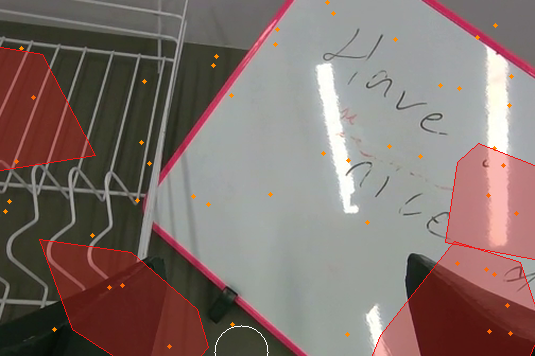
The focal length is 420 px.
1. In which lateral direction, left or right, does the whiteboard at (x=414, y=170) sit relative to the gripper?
Right
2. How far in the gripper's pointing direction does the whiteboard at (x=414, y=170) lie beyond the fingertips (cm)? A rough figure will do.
16 centimetres
